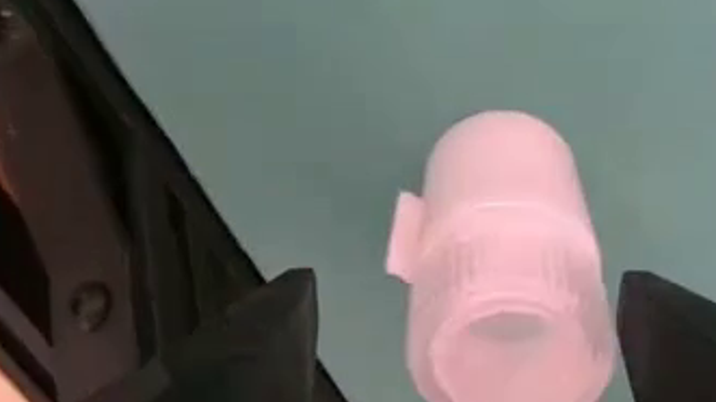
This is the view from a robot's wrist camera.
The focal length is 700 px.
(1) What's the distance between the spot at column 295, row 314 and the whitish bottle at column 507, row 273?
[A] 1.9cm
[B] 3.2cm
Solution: B
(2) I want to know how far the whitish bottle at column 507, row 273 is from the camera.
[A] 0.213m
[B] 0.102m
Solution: B
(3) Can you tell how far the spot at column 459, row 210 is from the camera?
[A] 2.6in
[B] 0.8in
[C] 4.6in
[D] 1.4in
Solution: C
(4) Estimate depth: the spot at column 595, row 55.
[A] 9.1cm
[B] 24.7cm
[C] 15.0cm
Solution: C
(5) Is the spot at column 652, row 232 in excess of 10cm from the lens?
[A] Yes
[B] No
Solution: A
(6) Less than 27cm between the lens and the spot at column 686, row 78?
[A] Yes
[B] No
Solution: A
